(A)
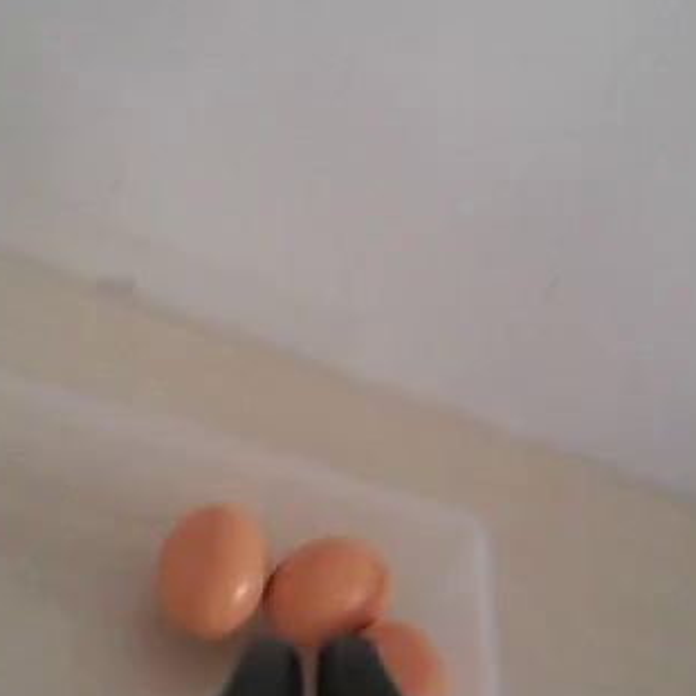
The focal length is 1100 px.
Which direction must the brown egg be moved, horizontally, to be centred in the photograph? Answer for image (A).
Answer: Right.
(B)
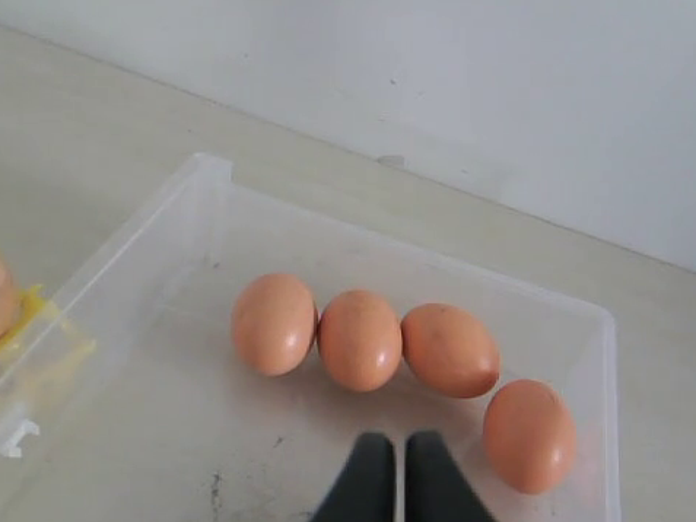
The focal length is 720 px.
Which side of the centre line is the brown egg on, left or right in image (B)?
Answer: Right.
